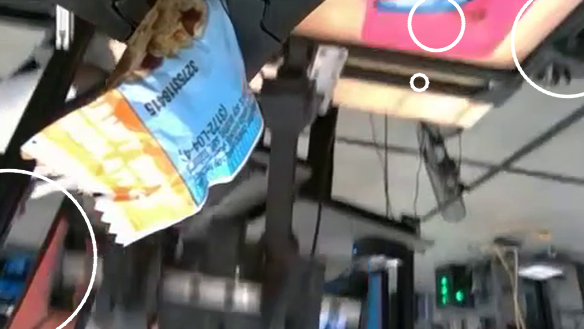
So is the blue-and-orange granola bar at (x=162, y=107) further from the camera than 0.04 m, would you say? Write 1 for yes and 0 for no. 1
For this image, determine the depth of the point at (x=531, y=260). roughly 4.19 m
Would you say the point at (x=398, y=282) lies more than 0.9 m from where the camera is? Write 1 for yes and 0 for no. 1
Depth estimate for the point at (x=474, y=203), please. roughly 3.32 m
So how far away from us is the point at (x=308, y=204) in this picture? roughly 0.97 m
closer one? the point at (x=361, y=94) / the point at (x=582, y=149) the point at (x=361, y=94)
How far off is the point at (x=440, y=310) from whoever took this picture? roughly 5.21 m
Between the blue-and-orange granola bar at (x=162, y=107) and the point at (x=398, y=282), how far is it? roughly 1.16 m
